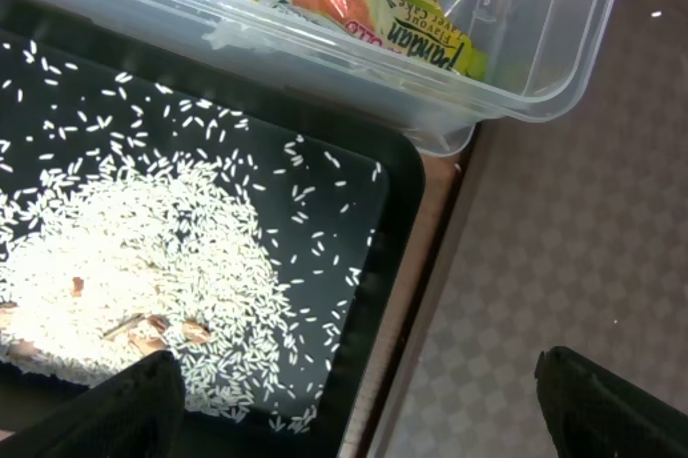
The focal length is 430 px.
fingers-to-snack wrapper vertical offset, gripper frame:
Up 7 centimeters
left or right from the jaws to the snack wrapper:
Right
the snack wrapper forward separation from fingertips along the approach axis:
18 centimeters
